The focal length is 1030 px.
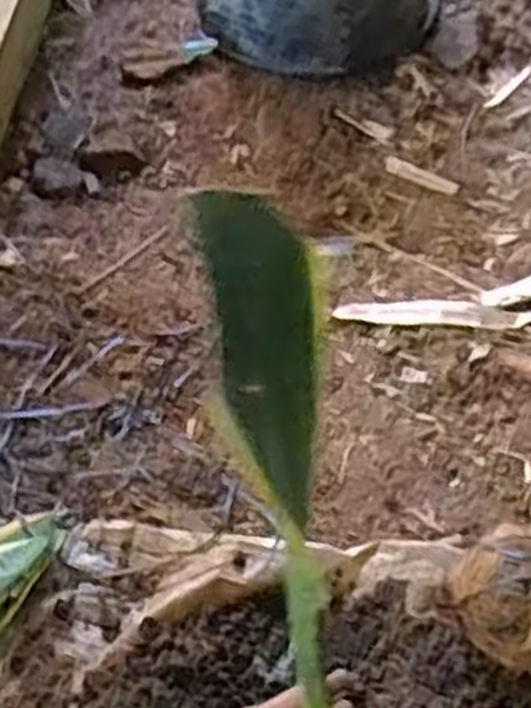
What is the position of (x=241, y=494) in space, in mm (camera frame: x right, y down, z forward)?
(-23, 134, 967)

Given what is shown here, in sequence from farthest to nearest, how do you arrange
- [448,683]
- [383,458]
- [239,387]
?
[383,458]
[448,683]
[239,387]

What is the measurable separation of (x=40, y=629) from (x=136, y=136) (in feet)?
2.25

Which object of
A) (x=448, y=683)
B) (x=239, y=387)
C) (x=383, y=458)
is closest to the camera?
(x=239, y=387)

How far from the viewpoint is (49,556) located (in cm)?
87.0

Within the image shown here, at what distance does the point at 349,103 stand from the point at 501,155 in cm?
20.6

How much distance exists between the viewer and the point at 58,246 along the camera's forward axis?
1.17 m

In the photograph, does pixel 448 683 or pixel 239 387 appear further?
pixel 448 683

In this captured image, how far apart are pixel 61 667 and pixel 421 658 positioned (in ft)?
0.98

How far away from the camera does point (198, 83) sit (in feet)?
4.55

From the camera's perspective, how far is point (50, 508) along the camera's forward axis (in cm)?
91.3

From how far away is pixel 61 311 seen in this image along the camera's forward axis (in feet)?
3.61

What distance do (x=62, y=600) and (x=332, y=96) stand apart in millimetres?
797

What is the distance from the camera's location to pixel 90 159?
1.26 m

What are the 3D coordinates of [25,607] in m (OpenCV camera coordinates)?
(-0.203, 0.215, 0.845)

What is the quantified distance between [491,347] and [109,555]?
46.6cm

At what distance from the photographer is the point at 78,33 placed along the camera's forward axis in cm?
142.9

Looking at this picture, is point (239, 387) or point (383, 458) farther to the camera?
point (383, 458)

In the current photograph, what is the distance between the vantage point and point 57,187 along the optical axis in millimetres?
1237

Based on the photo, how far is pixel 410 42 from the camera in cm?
142.9

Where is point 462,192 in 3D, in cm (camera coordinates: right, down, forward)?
(23.9, -19.3, 130.6)

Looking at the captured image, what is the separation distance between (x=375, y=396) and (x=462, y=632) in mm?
288
